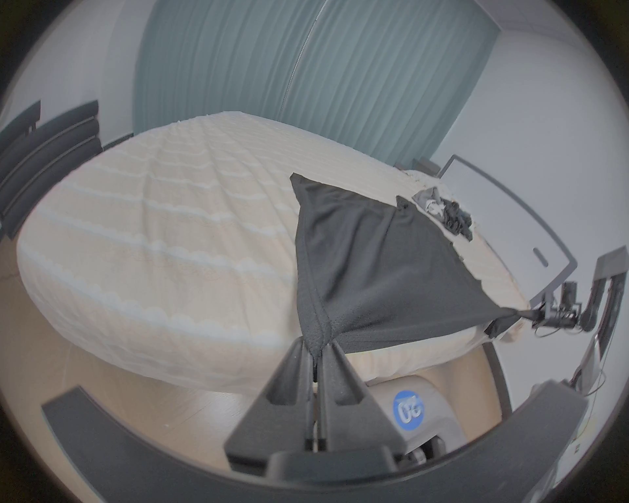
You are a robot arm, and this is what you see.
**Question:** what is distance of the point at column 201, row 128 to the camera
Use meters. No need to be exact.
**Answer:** 0.49m

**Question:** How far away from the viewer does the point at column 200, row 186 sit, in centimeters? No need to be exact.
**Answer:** 25cm

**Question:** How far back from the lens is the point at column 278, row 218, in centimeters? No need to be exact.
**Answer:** 27cm

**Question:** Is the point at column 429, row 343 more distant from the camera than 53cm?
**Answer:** no

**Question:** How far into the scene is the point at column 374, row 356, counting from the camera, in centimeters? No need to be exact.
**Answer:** 18cm

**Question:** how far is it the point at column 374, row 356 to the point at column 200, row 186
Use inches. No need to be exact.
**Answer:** 15in

